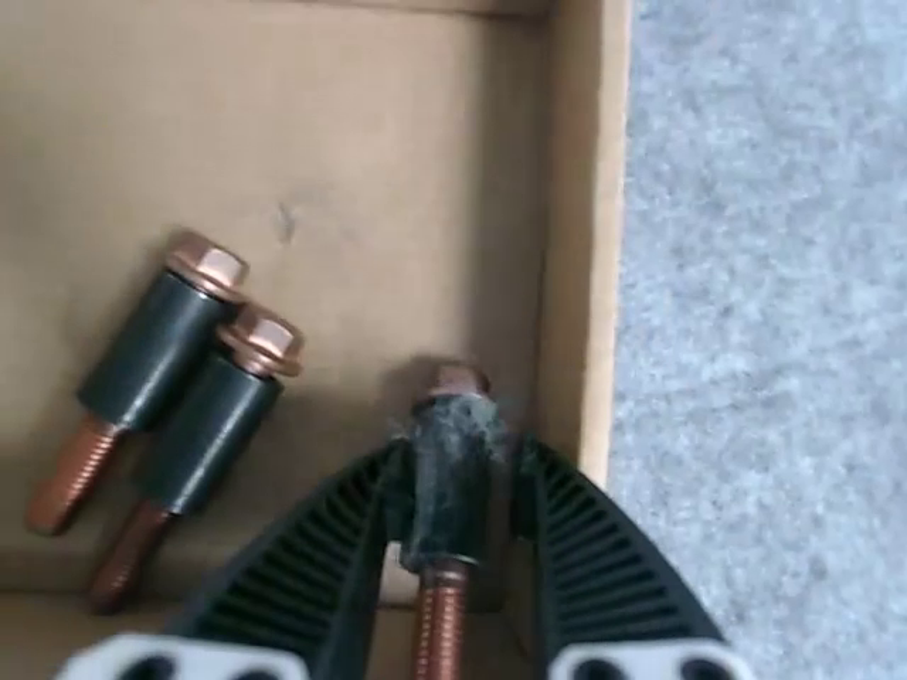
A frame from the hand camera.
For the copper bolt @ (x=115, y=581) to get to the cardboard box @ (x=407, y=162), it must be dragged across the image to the right.
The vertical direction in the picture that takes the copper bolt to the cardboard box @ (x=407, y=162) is up.
